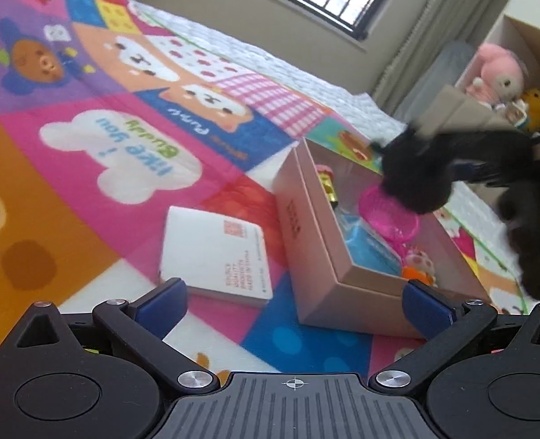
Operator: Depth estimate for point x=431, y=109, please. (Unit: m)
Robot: 1.508 m
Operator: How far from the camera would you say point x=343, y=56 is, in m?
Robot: 2.134 m
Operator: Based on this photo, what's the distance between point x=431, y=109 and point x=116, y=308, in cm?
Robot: 175.7 cm
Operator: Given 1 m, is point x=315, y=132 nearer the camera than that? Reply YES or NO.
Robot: YES
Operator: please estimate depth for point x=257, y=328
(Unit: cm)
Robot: 21.8 cm
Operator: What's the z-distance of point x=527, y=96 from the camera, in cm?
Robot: 132.0 cm
